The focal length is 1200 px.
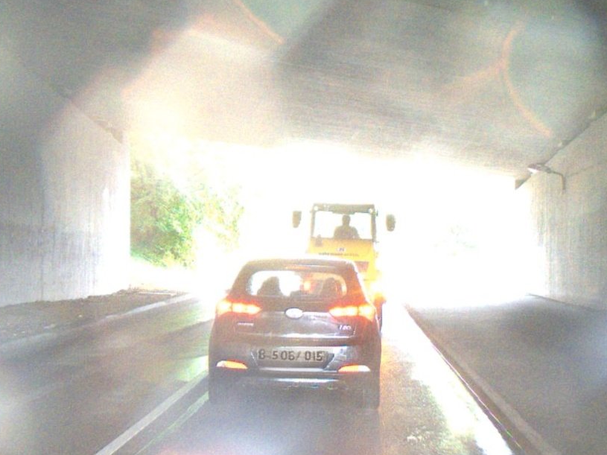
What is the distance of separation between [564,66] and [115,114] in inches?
571

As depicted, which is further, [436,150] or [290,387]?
[436,150]

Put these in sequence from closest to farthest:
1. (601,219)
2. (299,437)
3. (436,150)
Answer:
(299,437) → (601,219) → (436,150)

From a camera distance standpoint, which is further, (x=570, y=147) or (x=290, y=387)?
(x=570, y=147)

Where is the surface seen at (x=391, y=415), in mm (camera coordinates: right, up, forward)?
(822, -1677, 11226)

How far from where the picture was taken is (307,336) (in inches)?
441

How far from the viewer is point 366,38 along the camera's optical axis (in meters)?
25.6

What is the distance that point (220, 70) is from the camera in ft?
96.6

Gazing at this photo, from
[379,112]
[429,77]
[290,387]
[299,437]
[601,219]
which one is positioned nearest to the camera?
[299,437]

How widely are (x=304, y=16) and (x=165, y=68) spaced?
6.61 metres

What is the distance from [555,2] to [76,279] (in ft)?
50.2

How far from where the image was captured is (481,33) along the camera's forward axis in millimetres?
24832

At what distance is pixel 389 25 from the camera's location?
80.2 ft

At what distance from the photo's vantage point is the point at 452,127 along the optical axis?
36.6 meters

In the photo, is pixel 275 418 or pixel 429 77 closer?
pixel 275 418

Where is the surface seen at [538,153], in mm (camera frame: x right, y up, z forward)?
(8055, 2420, 41032)

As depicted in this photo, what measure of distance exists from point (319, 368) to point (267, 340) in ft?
1.83

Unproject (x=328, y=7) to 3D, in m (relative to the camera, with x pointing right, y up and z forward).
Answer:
(0.48, 4.03, 23.25)

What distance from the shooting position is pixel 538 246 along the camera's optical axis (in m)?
42.4

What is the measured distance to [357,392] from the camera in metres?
11.2

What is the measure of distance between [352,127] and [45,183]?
1123cm

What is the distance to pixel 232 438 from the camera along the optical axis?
10247 millimetres

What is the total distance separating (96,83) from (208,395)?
2147cm
